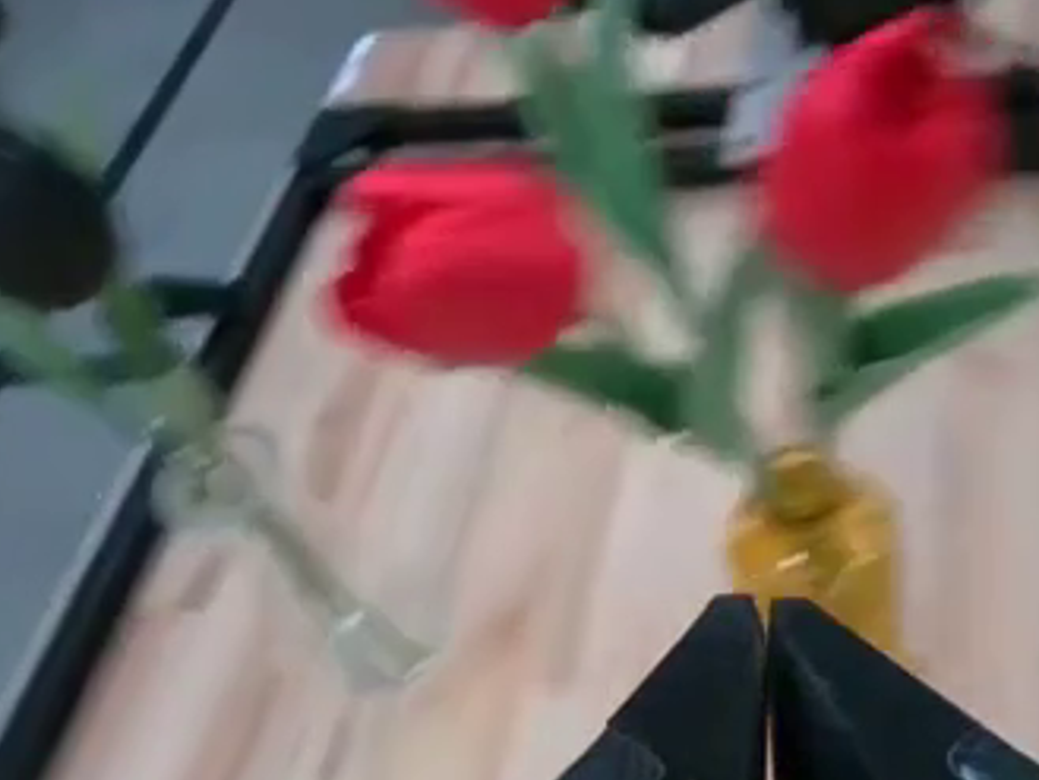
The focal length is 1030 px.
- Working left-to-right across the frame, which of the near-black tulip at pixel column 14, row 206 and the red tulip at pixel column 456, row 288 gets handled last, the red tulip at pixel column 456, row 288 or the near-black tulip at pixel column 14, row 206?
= the red tulip
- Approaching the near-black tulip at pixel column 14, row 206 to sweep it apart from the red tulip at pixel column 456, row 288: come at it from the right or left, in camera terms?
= right
